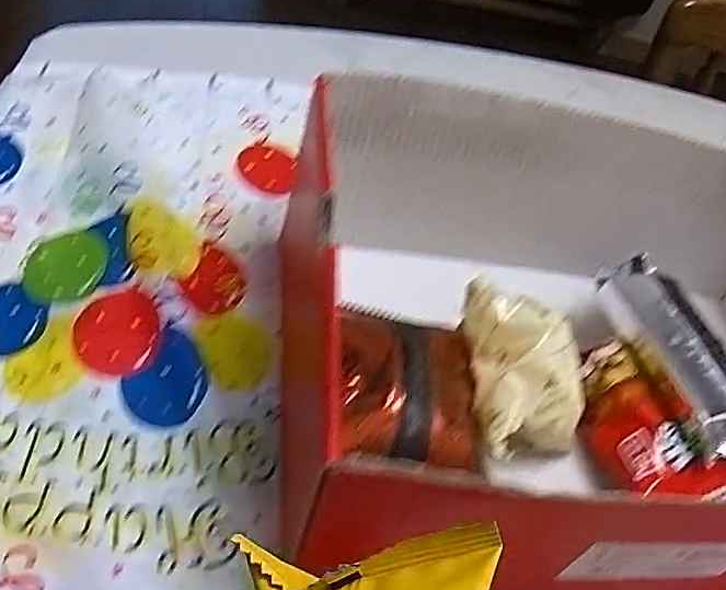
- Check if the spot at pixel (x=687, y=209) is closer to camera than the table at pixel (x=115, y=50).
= yep
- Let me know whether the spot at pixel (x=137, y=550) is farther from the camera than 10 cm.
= yep
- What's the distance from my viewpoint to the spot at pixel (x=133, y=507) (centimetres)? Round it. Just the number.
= 32
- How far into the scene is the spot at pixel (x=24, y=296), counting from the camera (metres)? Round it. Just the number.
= 0.38
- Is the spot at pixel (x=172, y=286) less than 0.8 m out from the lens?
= yep
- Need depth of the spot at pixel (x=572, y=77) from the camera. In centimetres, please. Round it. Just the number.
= 64
